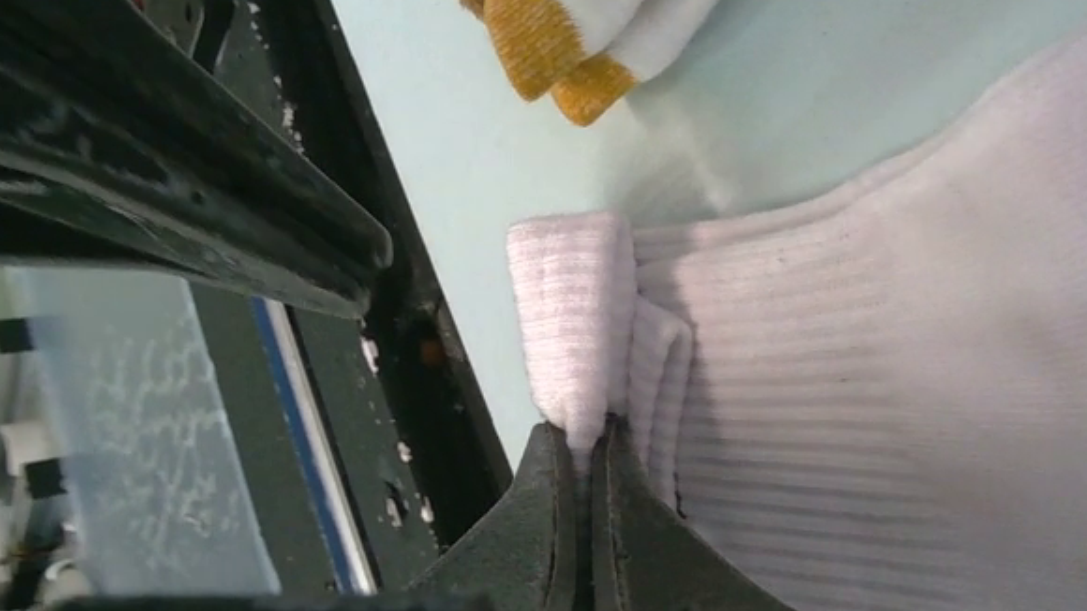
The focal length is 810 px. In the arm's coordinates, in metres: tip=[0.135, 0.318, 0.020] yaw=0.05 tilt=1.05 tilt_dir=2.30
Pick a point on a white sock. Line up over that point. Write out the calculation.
White sock: pixel (1033, 413)
Going straight down, the gripper lands at: (610, 432)
Gap right in the image ~ 0.074 m
Gap up in the image ~ 0.016 m
Image right, in the arm's axes = (cos(yaw), sin(yaw)) = (cos(0.05), sin(0.05)) = (0.999, 0.050)
Image up, in the arm's axes = (-sin(yaw), cos(yaw)) = (-0.050, 0.999)
Move = gap right * image right + gap up * image up = 0.074 * (0.999, 0.050) + 0.016 * (-0.050, 0.999) = (0.073, 0.020) m
Goal = tip + move = (0.135, 0.318) + (0.073, 0.020) = (0.208, 0.338) m
Length of the move = sqrt(0.073**2 + 0.020**2) = 0.076 m
Lined up before moving (within 0.02 m)? 0.076 >= 0.02, so no
